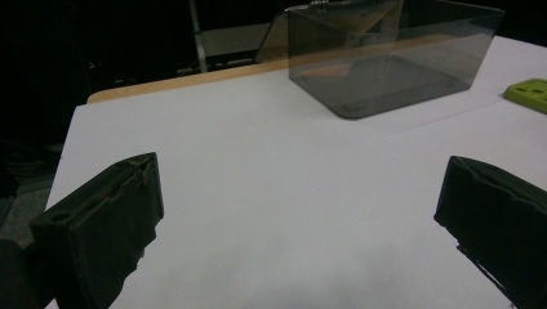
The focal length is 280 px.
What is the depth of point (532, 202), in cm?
6.2
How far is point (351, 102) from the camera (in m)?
0.315
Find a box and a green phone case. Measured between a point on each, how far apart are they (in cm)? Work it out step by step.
Box: at (386, 54), depth ≈ 29.0 cm
Green phone case: at (527, 93), depth ≈ 35.1 cm
Difference across the image ≈ 20.5 cm
Depth difference = 35.1 - 29.0 = 6.1 cm
Straight-line distance = √(difference across the image² + depth difference²) = √(20.5² + 6.1²) = 21.4 cm
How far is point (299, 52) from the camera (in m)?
0.378
